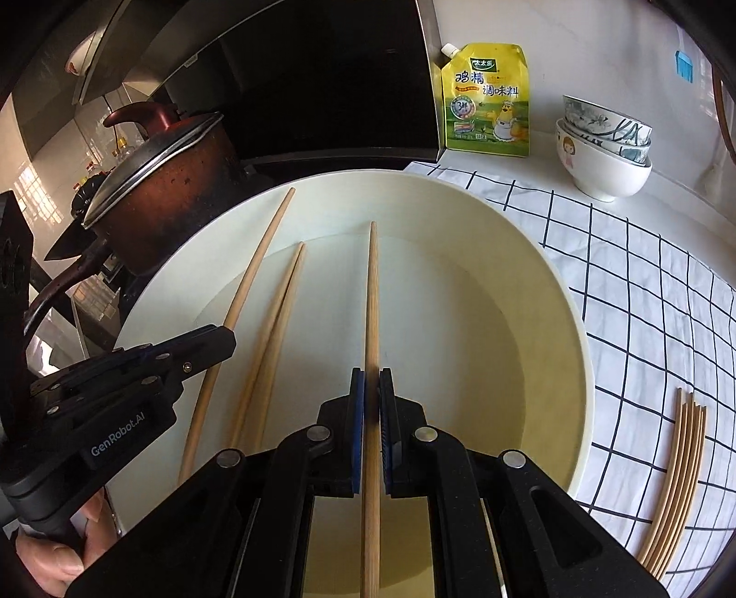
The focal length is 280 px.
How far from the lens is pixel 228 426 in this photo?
15.8 cm

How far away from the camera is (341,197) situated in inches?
8.23

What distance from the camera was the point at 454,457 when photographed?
0.07 meters

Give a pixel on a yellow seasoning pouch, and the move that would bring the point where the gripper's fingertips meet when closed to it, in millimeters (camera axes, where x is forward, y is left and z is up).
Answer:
(485, 99), offset (155, -159, 335)

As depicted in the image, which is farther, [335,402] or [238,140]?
[238,140]

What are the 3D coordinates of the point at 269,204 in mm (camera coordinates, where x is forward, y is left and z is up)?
(213, 83, 91)

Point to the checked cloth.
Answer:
[644, 275]

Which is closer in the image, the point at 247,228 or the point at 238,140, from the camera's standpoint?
the point at 247,228

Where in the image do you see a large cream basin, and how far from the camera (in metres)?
(571, 322), 0.096 metres

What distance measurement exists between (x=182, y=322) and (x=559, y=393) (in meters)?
0.27

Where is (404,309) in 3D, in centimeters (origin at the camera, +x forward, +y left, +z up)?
(18.3, -2.3, 0.3)

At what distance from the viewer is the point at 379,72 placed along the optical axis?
26.9 cm

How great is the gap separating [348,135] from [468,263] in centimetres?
32.8

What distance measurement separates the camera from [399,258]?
8.15 inches

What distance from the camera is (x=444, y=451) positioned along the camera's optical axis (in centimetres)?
7.0

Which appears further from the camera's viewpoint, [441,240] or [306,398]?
[441,240]

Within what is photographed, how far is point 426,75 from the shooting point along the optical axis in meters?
0.25

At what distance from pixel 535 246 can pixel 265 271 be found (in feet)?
0.68

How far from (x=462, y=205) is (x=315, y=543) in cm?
21.2

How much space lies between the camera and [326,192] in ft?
0.68
